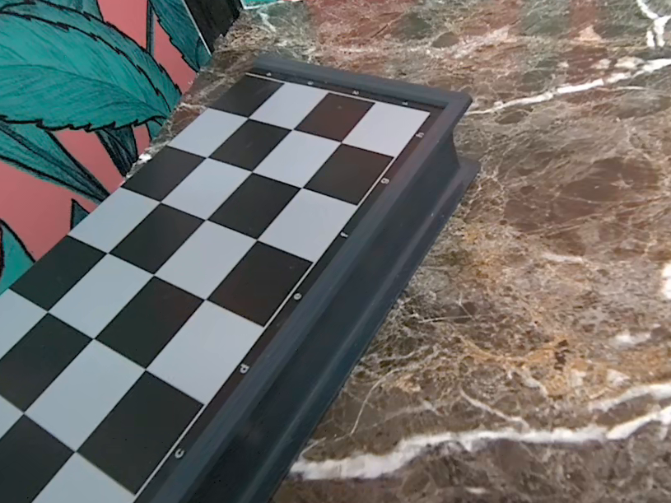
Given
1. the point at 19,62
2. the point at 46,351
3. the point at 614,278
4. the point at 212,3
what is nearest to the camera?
the point at 614,278

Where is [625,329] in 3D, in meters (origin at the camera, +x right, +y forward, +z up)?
(0.105, 0.183, -0.027)

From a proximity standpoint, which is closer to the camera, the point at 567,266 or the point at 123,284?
the point at 567,266

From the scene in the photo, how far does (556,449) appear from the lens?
0.552ft

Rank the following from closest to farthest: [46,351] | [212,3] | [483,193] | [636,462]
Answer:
[636,462], [46,351], [483,193], [212,3]

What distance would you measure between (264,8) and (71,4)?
0.406 ft

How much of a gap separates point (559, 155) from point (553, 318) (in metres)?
0.086

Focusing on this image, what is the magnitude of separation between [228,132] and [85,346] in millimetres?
107

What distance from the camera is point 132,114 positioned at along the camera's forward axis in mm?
437

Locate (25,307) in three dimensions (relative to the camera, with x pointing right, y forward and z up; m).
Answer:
(-0.112, 0.238, -0.020)

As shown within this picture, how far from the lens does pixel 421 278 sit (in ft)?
0.755

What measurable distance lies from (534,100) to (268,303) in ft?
0.572

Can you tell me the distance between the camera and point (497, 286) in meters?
0.214

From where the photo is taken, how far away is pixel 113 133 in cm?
42.2

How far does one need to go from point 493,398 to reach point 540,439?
0.84 inches

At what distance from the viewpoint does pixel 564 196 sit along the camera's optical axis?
0.231 metres

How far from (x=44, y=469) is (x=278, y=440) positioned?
67mm

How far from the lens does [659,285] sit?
18.9 centimetres

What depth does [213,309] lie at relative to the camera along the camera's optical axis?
20.6cm

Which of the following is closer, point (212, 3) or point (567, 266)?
point (567, 266)

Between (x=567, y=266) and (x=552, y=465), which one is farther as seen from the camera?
(x=567, y=266)

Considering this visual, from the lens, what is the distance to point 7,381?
21.5cm

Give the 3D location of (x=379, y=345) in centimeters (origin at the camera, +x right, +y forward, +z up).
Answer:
(1.9, 21.8, -3.4)
